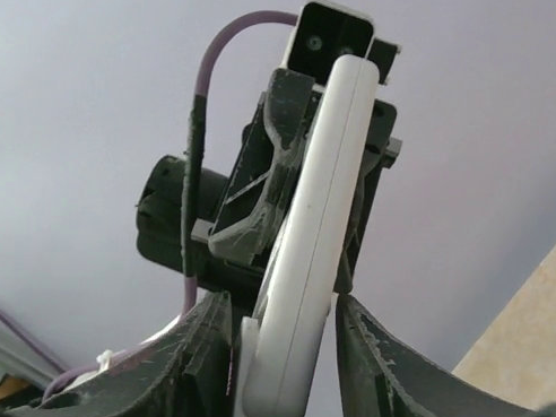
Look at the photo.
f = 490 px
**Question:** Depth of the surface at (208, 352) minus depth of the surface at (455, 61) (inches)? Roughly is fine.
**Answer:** -22 inches

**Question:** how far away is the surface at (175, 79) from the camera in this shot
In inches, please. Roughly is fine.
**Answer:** 27 inches

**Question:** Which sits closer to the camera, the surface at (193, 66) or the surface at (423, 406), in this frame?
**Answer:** The surface at (423, 406)

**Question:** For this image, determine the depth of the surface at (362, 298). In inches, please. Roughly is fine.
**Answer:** 29 inches

